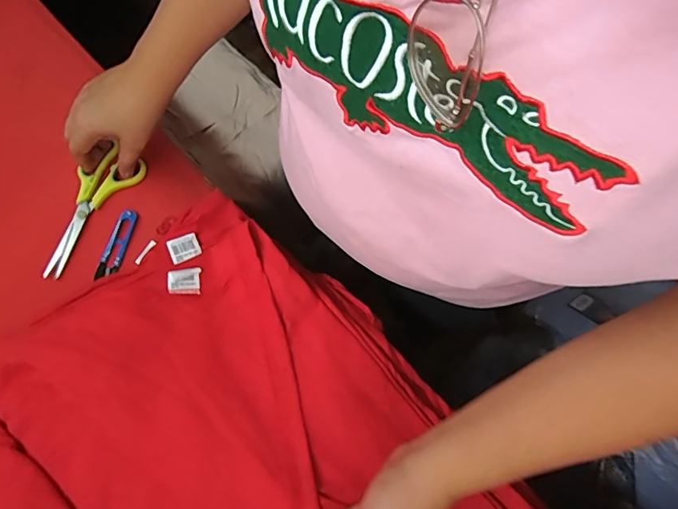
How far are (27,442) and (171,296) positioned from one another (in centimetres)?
18.9

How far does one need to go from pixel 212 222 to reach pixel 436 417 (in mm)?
331

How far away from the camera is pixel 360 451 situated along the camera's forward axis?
1.442ft

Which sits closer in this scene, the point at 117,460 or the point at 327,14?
the point at 327,14

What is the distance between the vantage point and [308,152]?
0.342 metres

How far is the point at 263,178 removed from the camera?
0.789 metres

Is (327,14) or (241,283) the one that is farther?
(241,283)

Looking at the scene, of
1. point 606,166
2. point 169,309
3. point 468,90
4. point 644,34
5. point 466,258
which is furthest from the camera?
point 169,309

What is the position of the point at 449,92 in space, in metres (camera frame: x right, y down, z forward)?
(0.050, -0.074, 0.210)

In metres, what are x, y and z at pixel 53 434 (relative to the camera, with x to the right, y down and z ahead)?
(-0.269, 0.170, 0.410)

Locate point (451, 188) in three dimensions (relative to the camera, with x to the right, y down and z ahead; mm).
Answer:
(58, -35, 240)

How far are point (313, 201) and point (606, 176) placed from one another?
0.240 meters

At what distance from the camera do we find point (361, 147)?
27.4cm

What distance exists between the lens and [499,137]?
0.203 m

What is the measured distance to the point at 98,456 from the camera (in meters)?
0.409

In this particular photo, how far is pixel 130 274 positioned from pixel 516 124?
436 millimetres

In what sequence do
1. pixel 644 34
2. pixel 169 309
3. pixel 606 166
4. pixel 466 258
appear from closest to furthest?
pixel 644 34 < pixel 606 166 < pixel 466 258 < pixel 169 309

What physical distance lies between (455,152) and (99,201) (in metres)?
0.477

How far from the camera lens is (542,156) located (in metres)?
0.193

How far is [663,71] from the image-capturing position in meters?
0.154

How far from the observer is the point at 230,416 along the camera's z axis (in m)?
0.425

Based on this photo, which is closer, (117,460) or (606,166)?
(606,166)

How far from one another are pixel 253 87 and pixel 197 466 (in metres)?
0.652
